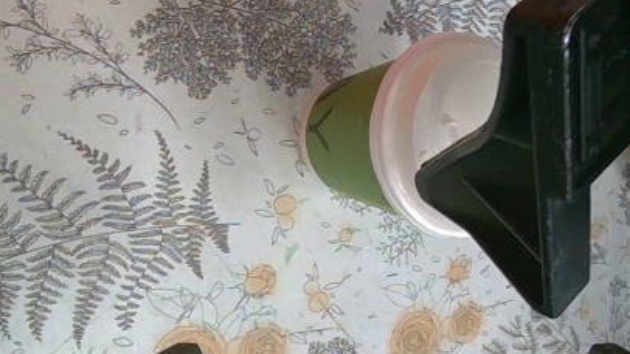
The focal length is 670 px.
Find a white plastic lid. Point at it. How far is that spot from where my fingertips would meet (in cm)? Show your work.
Where the fingertips would meet: at (398, 349), depth ≈ 14.9 cm
White plastic lid: at (435, 101), depth ≈ 27.2 cm
Forward = object depth - fingertip depth = 27.2 - 14.9 = 12.3 cm
Right of the fingertips ≈ 1.3 cm
Down from the fingertips ≈ -8.5 cm
Straight-line distance = √(forward² + right² + down²) = √(12.3² + 1.3² + (-8.5)²) = 15.0 cm
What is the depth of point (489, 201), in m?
0.219
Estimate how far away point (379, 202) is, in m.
0.334
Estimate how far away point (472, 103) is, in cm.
28.2
